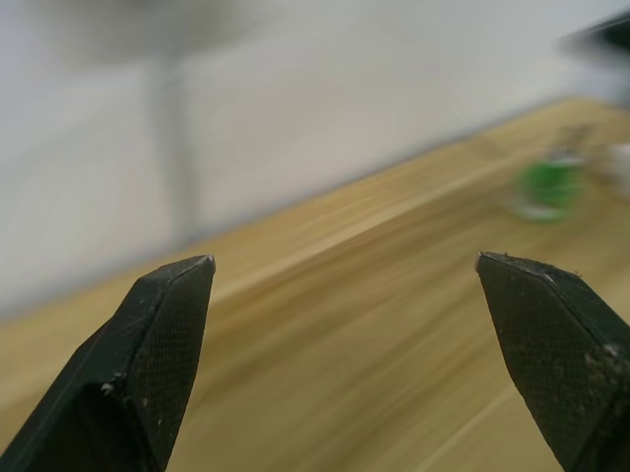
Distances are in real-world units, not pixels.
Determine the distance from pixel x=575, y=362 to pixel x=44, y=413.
3.3 inches
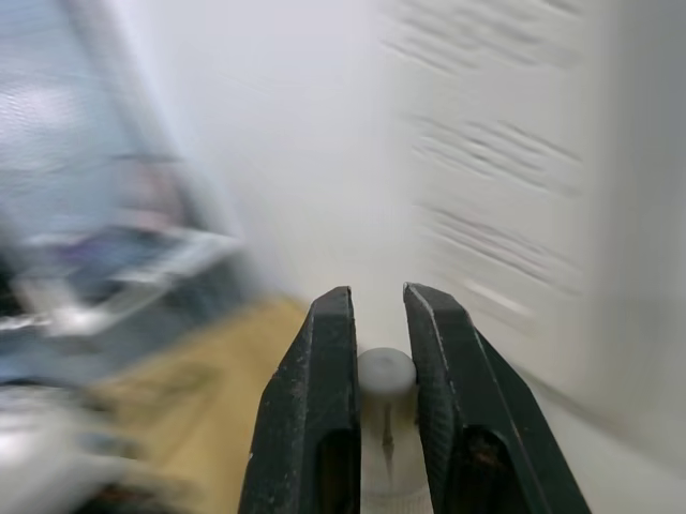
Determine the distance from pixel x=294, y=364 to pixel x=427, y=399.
1.0 inches
